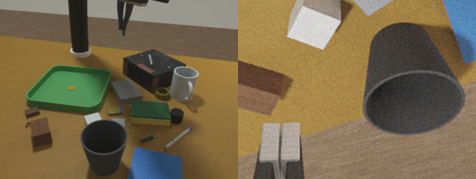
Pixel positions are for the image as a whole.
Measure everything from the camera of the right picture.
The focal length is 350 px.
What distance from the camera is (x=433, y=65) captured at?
0.304 metres

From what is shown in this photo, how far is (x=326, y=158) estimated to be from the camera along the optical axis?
7.465 ft

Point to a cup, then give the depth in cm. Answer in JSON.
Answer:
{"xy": [410, 92], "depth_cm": 38.4}

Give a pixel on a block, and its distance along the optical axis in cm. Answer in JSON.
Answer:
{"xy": [314, 17], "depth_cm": 30.4}

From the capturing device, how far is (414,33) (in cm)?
34.4

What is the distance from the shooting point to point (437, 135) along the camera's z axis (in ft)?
6.992
